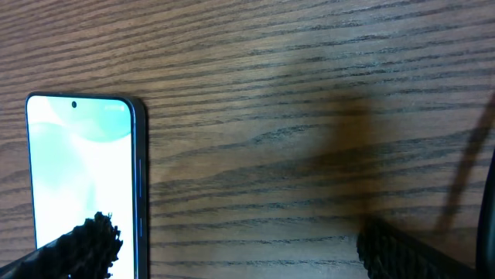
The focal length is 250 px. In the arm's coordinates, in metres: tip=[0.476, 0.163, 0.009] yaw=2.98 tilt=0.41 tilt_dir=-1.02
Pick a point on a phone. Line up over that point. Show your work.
Phone: pixel (87, 128)
Going straight down, the gripper lands at: (255, 212)
Gap right in the picture ≈ -0.086 m
Gap up in the picture ≈ 0.035 m
Picture right, in the arm's axes = (cos(yaw), sin(yaw)) = (cos(2.98), sin(2.98)) = (-0.987, 0.161)
Picture up, in the arm's axes = (-sin(yaw), cos(yaw)) = (-0.161, -0.987)
Move = gap right × picture right + gap up × picture up = -0.086 × (-0.987, 0.161) + 0.035 × (-0.161, -0.987) = (0.079, -0.048) m
Goal = tip + move = (0.476, 0.163) + (0.079, -0.048) = (0.555, 0.115) m
Distance to move = √(0.079² + (-0.048)²) = 0.092 m
Already lined up (within 0.02 m)? 0.092 ≥ 0.02, so no
